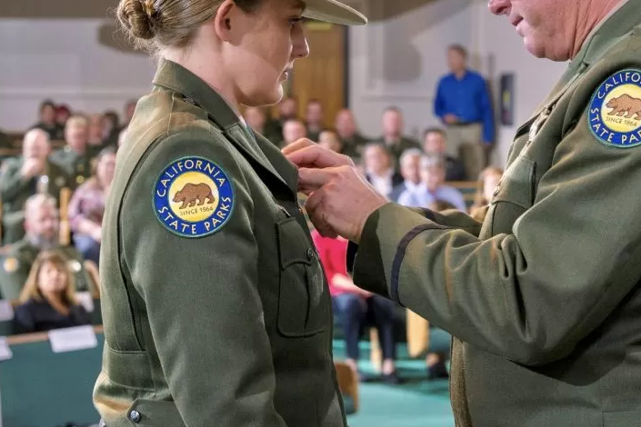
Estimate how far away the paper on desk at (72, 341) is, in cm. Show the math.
Opposite edges: (49, 342), (95, 335)
Actual size ~ 17.3 cm
Size in the image = sqrt((95 - 49)**2 + (342 - 335)**2) = 47 px
Focal length ~ 970 px
Depth = focal length * actual size / size in the image = 970 * 17.3 / 47 = 357.0 cm
